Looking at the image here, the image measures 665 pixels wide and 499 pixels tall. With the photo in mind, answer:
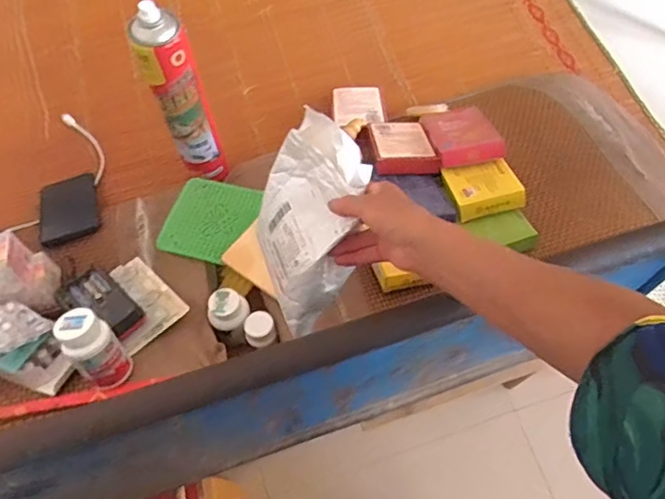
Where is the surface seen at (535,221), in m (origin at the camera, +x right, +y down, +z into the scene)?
(0.292, -0.041, 0.774)

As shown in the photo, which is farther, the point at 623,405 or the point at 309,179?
the point at 309,179

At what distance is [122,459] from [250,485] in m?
0.68

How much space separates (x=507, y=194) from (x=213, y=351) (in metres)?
0.44

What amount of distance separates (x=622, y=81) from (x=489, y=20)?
0.28 metres

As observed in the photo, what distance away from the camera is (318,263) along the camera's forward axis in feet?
1.84

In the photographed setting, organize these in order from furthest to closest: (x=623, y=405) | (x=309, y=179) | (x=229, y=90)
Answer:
(x=229, y=90) > (x=309, y=179) > (x=623, y=405)

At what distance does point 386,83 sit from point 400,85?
0.03 m

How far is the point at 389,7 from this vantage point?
110.5 cm

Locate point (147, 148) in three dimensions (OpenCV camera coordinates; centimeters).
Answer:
(-31.2, -17.1, 95.8)

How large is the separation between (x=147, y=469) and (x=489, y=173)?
57.5cm

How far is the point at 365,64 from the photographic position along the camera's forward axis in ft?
3.38

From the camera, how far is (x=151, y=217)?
0.82 metres

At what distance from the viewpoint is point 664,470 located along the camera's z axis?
0.24 meters

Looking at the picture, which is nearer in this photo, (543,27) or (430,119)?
(430,119)

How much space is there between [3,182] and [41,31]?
324mm

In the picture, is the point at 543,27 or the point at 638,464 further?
the point at 543,27

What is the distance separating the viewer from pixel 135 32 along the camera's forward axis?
2.180 feet

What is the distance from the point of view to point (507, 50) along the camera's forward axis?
1.02m

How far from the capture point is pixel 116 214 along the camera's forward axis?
83.0 cm

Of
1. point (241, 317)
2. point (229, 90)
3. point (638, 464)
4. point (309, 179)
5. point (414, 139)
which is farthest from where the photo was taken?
point (229, 90)

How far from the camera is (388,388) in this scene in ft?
2.42

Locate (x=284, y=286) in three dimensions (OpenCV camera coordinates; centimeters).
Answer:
(-5.1, 4.0, 60.4)
